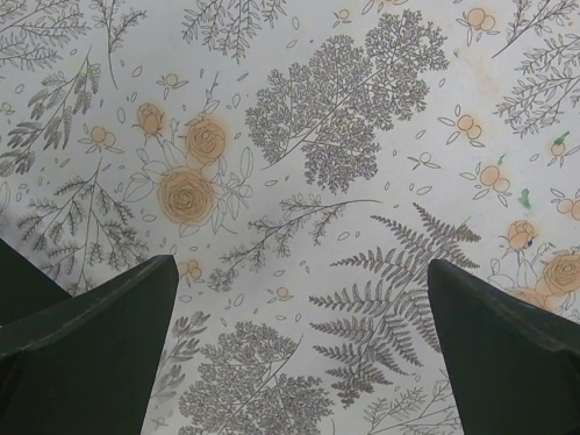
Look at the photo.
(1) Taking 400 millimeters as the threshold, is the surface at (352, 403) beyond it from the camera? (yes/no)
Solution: no
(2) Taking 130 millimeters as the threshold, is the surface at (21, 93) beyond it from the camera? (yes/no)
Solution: yes
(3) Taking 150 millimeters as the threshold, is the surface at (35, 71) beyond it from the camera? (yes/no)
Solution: yes
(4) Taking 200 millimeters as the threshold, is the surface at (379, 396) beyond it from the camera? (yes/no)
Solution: yes
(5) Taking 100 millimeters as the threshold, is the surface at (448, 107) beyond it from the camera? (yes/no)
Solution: yes
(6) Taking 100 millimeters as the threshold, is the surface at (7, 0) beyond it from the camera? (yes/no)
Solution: yes
